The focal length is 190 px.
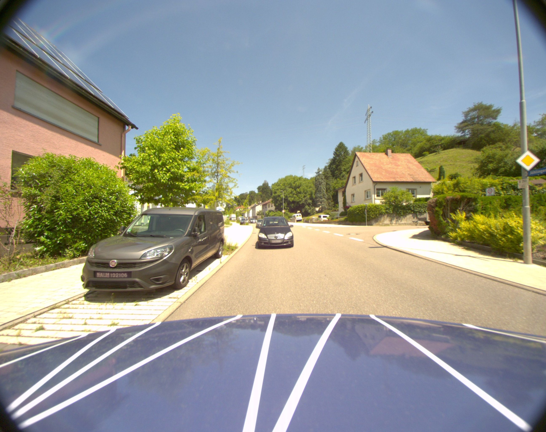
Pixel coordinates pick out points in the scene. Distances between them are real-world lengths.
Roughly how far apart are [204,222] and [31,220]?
16.8 ft

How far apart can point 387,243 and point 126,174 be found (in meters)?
14.9

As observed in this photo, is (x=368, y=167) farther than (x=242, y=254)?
Yes

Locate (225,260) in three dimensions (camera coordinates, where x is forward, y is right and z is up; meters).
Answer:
(7.44, -1.90, -1.64)

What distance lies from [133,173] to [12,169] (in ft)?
14.6

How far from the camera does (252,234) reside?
18503 millimetres

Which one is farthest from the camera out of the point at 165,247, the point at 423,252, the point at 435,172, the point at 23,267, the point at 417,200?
the point at 435,172

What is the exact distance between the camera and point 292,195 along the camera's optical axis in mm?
55370

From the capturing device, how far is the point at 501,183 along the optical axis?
2259 centimetres

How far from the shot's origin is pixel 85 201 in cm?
578

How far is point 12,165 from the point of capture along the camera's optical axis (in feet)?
21.7

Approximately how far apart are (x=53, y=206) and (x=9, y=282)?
7.28 feet

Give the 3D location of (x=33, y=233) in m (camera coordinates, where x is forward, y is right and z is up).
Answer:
(5.50, -6.90, -0.44)

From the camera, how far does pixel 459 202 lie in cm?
953

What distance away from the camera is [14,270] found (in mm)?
4362

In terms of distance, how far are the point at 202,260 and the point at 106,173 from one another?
5644mm

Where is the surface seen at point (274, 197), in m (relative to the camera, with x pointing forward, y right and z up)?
(58.24, 0.16, 6.35)

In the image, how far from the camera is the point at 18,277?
14.4 feet

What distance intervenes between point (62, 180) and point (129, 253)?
481 cm

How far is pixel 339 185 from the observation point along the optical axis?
5422 cm

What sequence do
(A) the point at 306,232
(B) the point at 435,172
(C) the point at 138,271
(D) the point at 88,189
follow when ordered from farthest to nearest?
(B) the point at 435,172
(A) the point at 306,232
(D) the point at 88,189
(C) the point at 138,271

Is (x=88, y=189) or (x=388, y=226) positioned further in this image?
(x=388, y=226)

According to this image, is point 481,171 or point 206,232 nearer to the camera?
point 206,232
